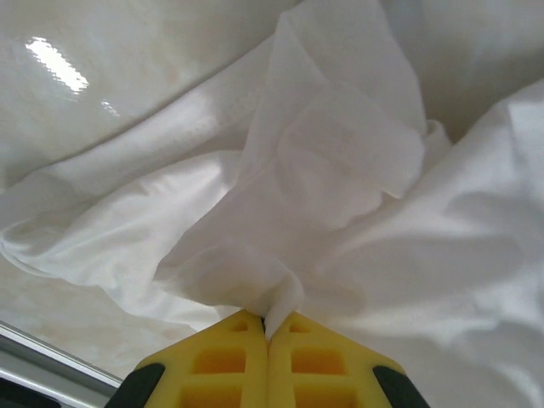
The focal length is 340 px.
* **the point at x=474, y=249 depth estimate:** 14 cm
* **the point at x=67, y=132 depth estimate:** 12 cm
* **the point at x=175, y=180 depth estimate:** 13 cm
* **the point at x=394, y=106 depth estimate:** 12 cm
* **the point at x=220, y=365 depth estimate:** 7 cm
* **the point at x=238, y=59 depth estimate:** 11 cm
